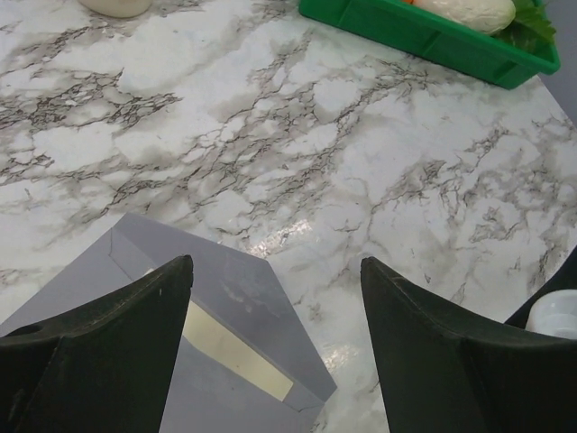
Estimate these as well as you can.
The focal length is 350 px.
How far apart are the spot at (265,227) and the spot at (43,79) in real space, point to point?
Around 8.9 inches.
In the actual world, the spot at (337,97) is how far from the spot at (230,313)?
Close to 10.4 inches.
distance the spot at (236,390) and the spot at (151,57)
Around 12.2 inches.
